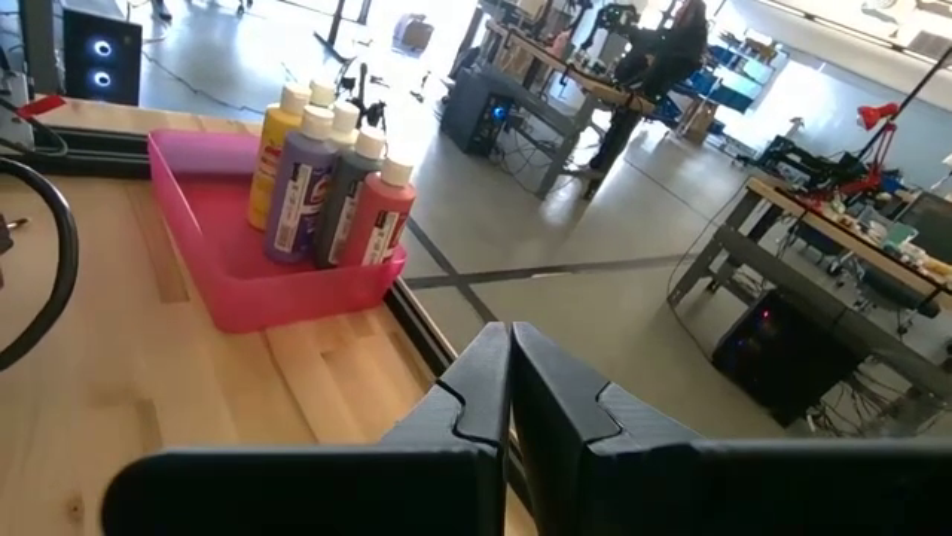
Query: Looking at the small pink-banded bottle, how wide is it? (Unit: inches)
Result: 1.9 inches
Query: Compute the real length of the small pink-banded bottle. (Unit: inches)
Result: 4.1 inches
